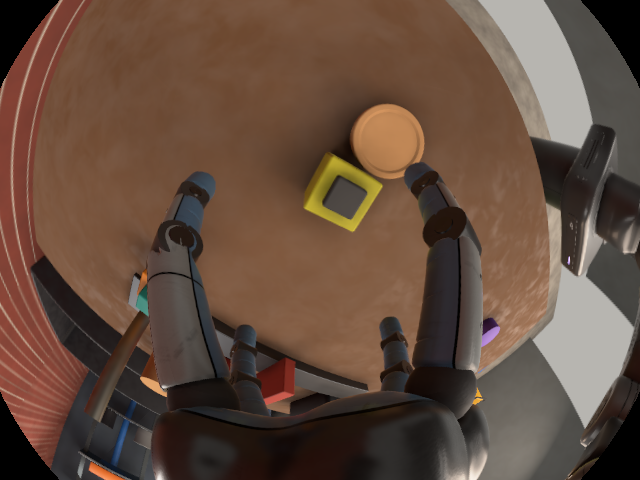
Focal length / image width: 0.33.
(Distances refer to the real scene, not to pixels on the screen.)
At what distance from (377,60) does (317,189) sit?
0.449 feet

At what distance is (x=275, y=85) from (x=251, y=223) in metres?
0.14

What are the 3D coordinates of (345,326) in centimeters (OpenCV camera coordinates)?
(3.7, 12.4, 28.7)

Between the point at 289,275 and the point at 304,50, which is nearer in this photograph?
the point at 304,50

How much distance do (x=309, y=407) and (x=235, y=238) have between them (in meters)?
0.41

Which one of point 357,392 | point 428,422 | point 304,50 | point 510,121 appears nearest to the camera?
point 428,422

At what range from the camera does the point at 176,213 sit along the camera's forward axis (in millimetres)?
66

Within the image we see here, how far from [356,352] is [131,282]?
38.8 cm

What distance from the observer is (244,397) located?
0.286 ft

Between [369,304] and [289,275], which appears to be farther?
[369,304]

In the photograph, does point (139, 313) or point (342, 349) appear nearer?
point (139, 313)

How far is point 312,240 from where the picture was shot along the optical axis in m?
0.22

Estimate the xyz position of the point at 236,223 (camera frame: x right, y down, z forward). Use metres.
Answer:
(-0.086, -0.017, 0.207)

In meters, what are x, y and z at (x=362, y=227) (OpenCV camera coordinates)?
(0.044, -0.013, 0.217)

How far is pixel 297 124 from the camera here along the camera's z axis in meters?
0.17

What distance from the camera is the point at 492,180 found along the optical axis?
195mm

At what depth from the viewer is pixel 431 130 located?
0.561 ft

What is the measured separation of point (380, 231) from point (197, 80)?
9.51 inches

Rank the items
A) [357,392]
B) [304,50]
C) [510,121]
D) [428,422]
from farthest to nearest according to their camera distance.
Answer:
[357,392] → [510,121] → [304,50] → [428,422]

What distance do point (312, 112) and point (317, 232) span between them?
4.58 inches

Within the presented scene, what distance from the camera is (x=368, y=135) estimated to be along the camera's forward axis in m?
0.15

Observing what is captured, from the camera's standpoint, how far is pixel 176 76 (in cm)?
13.0

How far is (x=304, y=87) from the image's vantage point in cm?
15.1
